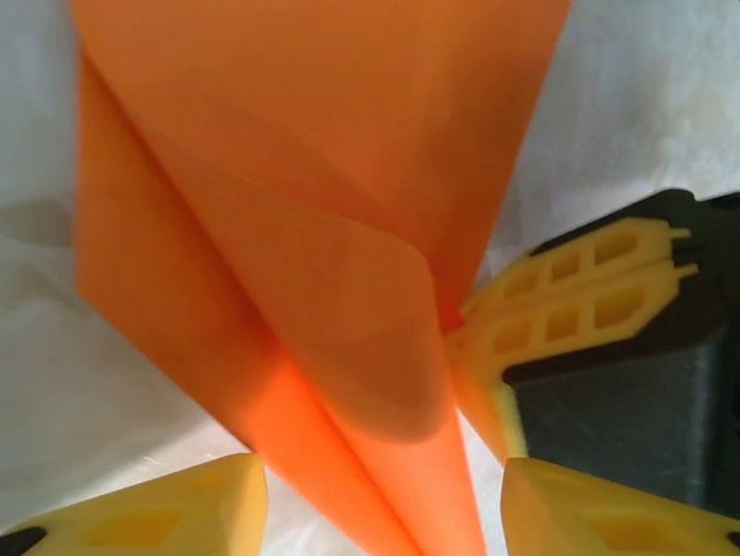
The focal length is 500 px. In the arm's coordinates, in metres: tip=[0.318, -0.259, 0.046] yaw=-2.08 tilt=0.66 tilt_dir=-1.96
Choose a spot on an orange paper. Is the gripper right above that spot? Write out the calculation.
Orange paper: at (300, 152)
Going straight down, the gripper lands at: (310, 410)
Offset right in the image ≈ 0.003 m
Offset up in the image ≈ 0.057 m
Image right, in the arm's axes = (cos(yaw), sin(yaw)) = (cos(-2.08), sin(-2.08)) = (-0.487, -0.873)
Image up, in the arm's axes = (-sin(yaw), cos(yaw)) = (0.873, -0.487)
Move = offset right × image right + offset up × image up = 0.003 × (-0.487, -0.873) + 0.057 × (0.873, -0.487) = (0.048, -0.030) m
Goal = tip + move = (0.318, -0.259) + (0.048, -0.030) = (0.366, -0.289) m
Distance to move = √(0.048² + (-0.030)²) = 0.057 m
Lined up (within 0.02 m)? 0.057 ≥ 0.02, so no
